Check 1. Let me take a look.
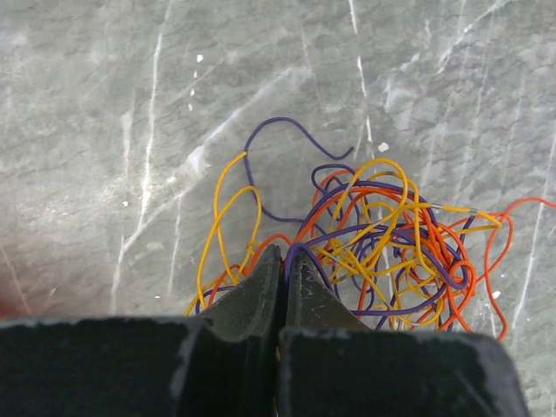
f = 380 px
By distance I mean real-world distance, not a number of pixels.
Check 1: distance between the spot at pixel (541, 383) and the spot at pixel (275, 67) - 31.4 cm.
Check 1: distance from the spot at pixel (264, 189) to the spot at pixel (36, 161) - 12.6 cm.
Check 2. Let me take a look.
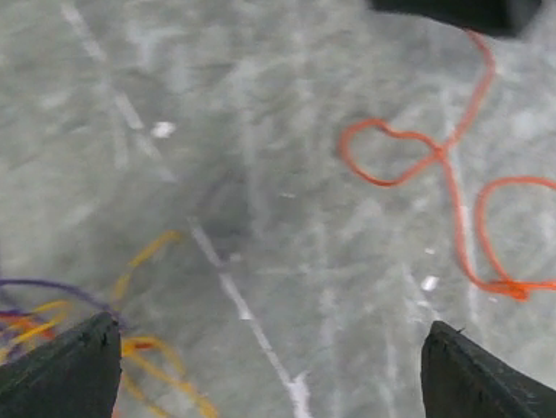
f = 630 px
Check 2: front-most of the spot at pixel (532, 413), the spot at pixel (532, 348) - The spot at pixel (532, 413).
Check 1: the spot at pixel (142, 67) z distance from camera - 22.0 cm.
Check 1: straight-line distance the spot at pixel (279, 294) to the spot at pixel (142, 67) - 17.8 cm.
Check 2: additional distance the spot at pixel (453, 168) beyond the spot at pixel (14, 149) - 6.4 cm.
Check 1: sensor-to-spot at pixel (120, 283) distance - 22.4 cm.
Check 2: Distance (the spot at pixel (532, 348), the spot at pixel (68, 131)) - 24.6 cm.
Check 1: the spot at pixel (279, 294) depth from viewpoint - 9.7 cm.
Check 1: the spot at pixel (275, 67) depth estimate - 23.3 cm.
